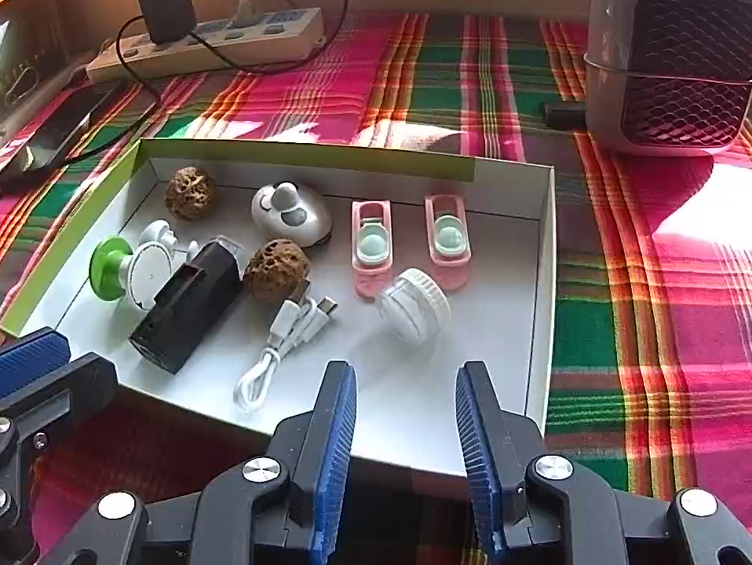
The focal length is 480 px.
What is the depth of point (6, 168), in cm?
31.1
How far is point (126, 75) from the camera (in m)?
0.407
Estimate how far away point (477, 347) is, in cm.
19.5
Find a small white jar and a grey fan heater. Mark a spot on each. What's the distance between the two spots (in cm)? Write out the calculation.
Small white jar: at (414, 306), depth ≈ 18.7 cm
Grey fan heater: at (670, 42), depth ≈ 21.3 cm
Offset in the image plane ≈ 19.4 cm
Depth offset = 21.3 - 18.7 = 2.6 cm
Straight-line distance = √(offset in the image plane² + depth offset²) = √(19.4² + 2.6²) = 19.6 cm
